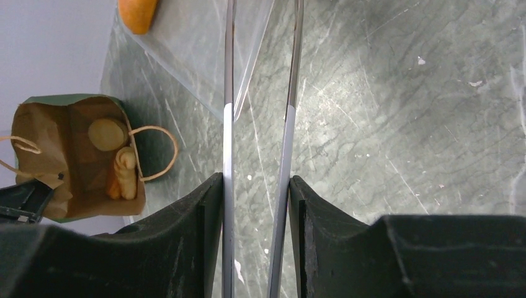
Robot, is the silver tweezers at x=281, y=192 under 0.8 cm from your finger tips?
no

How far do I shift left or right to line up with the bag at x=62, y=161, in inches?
left by 12.8

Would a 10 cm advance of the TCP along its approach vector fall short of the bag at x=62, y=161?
yes

